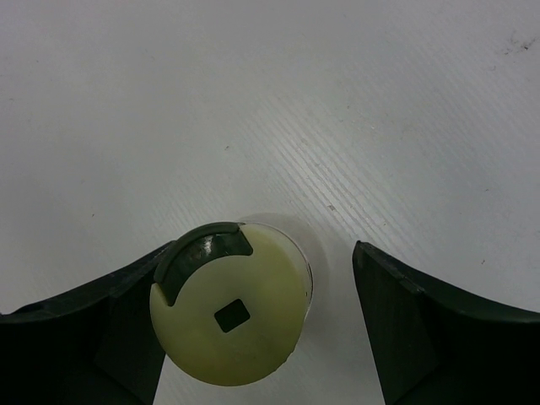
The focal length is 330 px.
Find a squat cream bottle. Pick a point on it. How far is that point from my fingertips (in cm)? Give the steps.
Where the fingertips would meet: pixel (267, 247), depth ≈ 14.9 cm
Squat cream bottle: pixel (229, 316), depth ≈ 9.2 cm
Forward = object depth - fingertip depth = 9.2 - 14.9 = -5.7 cm
Right of the fingertips ≈ -1.1 cm
Down from the fingertips ≈ 1.1 cm
Straight-line distance = sqrt(forward^2 + right^2 + down^2) = sqrt((-5.7)^2 + (-1.1)^2 + 1.1^2) = 5.9 cm
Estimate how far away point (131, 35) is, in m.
0.228
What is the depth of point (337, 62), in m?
0.202
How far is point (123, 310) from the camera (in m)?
0.090
